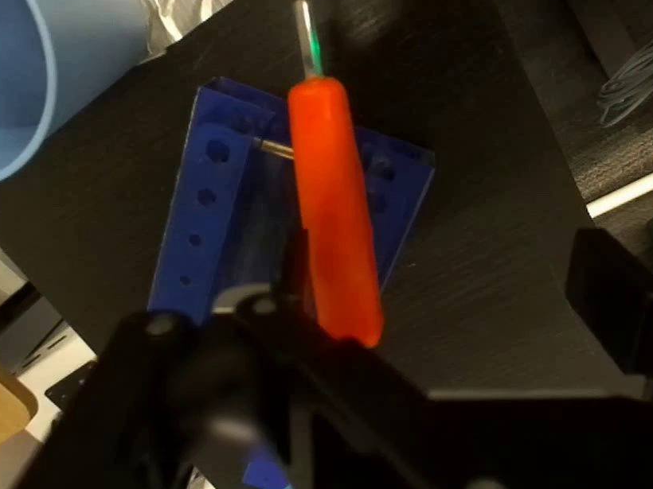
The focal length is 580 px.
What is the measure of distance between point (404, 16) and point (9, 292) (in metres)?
1.05

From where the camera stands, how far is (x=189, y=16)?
0.28 metres

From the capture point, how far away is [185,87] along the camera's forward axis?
0.30 m

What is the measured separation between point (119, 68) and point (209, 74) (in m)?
0.06

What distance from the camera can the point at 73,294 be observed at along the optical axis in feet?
1.20

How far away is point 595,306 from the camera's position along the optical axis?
0.15 metres

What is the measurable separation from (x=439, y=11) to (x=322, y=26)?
5.6 centimetres

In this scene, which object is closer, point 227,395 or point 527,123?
point 227,395

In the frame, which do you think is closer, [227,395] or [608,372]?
[227,395]

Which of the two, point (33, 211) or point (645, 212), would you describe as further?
point (645, 212)

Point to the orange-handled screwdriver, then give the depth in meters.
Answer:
(334, 211), 0.168 meters

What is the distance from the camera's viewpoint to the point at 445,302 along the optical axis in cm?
33.2

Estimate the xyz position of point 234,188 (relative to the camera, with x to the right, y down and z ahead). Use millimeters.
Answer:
(-39, -24, 248)

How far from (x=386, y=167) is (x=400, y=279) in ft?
0.28

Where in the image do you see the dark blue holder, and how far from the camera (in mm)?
[186,211], 255 mm

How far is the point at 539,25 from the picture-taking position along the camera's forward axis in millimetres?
1084

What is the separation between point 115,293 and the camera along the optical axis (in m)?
0.36

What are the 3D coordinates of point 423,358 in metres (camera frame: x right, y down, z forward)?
(0.058, 0.068, 0.349)

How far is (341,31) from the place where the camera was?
0.28 metres
